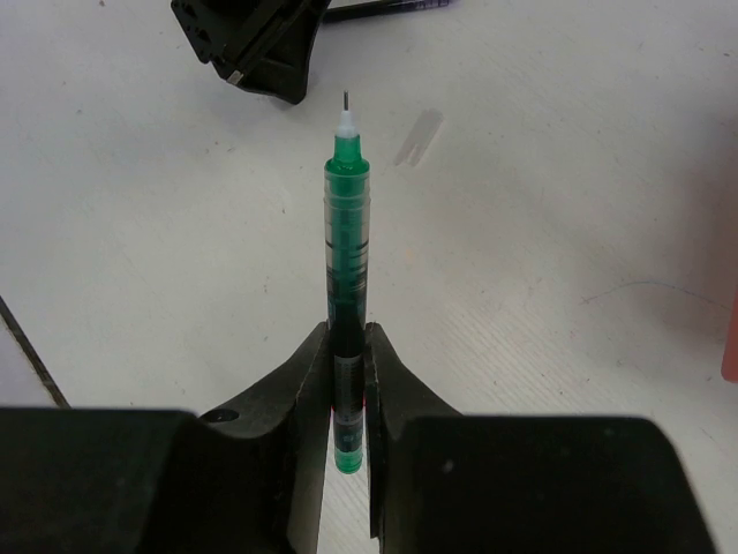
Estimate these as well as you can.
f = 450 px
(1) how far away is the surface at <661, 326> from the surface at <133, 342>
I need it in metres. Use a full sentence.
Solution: Between the surface at <133, 342> and the surface at <661, 326>, the distance is 0.342 m.
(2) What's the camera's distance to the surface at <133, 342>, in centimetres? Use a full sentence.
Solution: From where the picture was taken, the surface at <133, 342> is about 31.4 cm away.
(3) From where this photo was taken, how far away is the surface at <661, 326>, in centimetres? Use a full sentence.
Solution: The surface at <661, 326> has a depth from the camera of 26.4 cm.
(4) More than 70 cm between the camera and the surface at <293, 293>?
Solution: No
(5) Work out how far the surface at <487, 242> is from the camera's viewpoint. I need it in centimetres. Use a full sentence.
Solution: In this image, the depth of the surface at <487, 242> is roughly 29.1 cm.
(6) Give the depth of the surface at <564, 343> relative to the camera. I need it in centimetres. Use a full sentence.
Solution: Along the camera's viewing axis, the surface at <564, 343> is 27.1 cm out.
